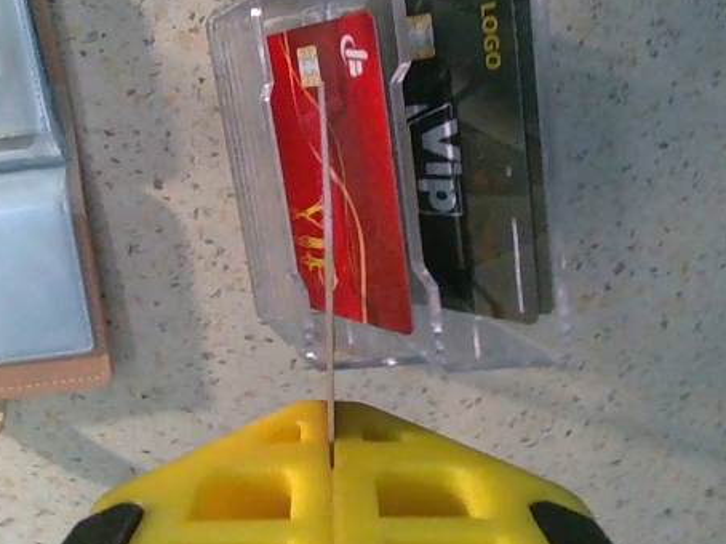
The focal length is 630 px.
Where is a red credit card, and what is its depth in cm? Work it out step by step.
Pixel: (333, 52)
Endpoints: (318, 25), (357, 320)
Apparent span = sqrt((357 - 318)**2 + (320 - 25)**2) = 298 px
Actual span ~ 8.4 cm
Depth = focal length * actual span / apparent span = 630 * 8.4 / 298 = 17.8 cm
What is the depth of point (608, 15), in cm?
20.2
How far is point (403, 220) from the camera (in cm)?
16.1
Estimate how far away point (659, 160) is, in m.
0.21
